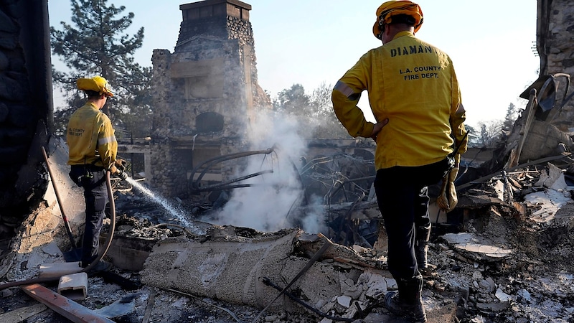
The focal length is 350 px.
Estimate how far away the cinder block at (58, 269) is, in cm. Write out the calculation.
Endpoints: (38, 273), (83, 268)
Actual size ≈ 40.2 cm
Apparent size = √((83 - 38)² + (273 - 268)²) = 45 px
Distance from the camera = focal length · actual size / apparent size = 350 · 40.2 / 45 = 312.7 cm
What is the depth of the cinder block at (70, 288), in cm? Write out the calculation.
Endpoints: (57, 286), (87, 286)
Actual size ≈ 24.7 cm
Apparent size = 87 - 57 = 30 px
Distance from the camera = focal length · actual size / apparent size = 350 · 24.7 / 30 = 288.2 cm
